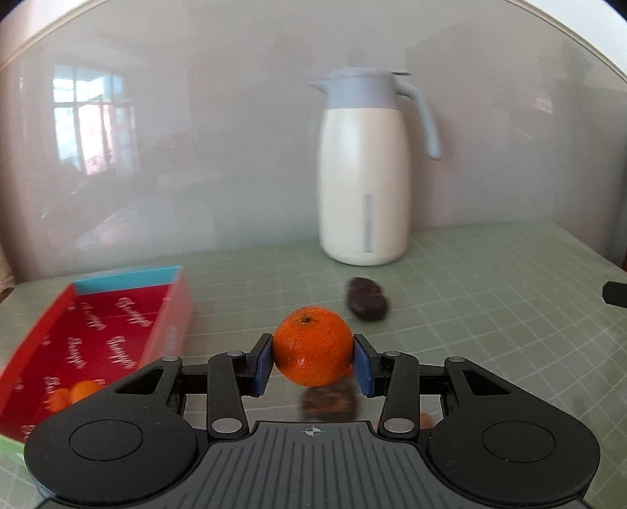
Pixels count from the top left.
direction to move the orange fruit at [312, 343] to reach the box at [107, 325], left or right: left
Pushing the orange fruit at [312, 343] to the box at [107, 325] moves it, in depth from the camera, farther
